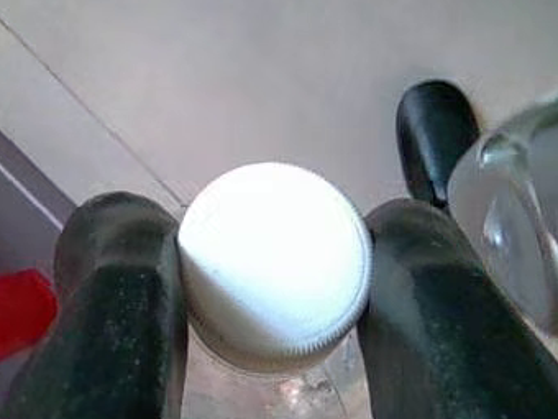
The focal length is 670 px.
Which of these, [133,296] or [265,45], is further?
[265,45]

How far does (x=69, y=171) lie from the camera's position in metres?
0.678

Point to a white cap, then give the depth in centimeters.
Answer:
[274,245], 8.9 centimeters

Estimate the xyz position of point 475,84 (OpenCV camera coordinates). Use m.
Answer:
(0.177, -0.114, 0.618)

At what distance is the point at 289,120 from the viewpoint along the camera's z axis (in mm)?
642

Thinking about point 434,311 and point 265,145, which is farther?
point 265,145

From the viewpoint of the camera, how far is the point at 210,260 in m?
0.087

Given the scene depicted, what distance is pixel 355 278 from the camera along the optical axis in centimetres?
8.8

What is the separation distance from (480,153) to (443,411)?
28.4cm

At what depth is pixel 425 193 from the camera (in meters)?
0.604

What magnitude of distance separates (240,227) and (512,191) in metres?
0.222

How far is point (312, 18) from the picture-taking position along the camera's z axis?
2.053 feet

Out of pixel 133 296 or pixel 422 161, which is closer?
pixel 133 296

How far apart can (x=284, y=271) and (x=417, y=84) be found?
1.843 ft

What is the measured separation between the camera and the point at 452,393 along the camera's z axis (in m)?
0.063

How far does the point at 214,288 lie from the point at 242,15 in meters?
0.583

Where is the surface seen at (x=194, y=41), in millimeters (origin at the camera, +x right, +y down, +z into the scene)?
(-84, -165, 644)

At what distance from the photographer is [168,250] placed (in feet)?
0.272
